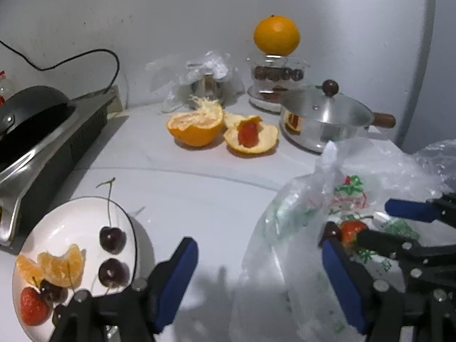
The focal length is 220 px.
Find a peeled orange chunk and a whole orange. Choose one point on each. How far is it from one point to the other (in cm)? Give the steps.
Peeled orange chunk: pixel (267, 130), depth: about 34.8 cm
Whole orange: pixel (276, 34), depth: about 34.0 cm
Offset across the image: about 19.9 cm
Depth offset = 34.8 - 34.0 = 0.8 cm
Straight-line distance = sqrt(offset across the image^2 + depth offset^2) = sqrt(19.9^2 + 0.8^2) = 19.9 cm
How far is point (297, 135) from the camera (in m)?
0.335
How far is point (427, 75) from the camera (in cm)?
36.9
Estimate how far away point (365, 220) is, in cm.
23.1
